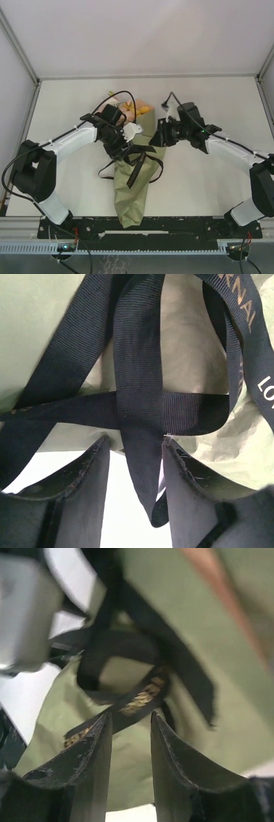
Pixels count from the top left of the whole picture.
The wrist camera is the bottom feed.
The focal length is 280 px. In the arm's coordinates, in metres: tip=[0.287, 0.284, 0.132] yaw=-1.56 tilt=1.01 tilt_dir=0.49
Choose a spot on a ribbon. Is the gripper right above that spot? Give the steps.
Ribbon: at (142, 698)
Going straight down, the gripper lands at: (192, 707)
Error right in the picture ≈ -0.040 m
Error up in the picture ≈ 0.005 m
Picture right, in the arm's axes = (cos(yaw), sin(yaw)) = (cos(-1.56), sin(-1.56)) = (0.011, -1.000)
Picture up, in the arm's axes = (-sin(yaw), cos(yaw)) = (1.000, 0.011)
Move = error right * picture right + error up * picture up = -0.040 * (0.011, -1.000) + 0.005 * (1.000, 0.011) = (0.005, 0.040) m
Goal = tip + move = (0.287, 0.284) + (0.005, 0.040) = (0.292, 0.324) m
Distance to move = sqrt(0.005^2 + 0.040^2) = 0.040 m
Lined up (within 0.02 m)? 0.040 >= 0.02, so no
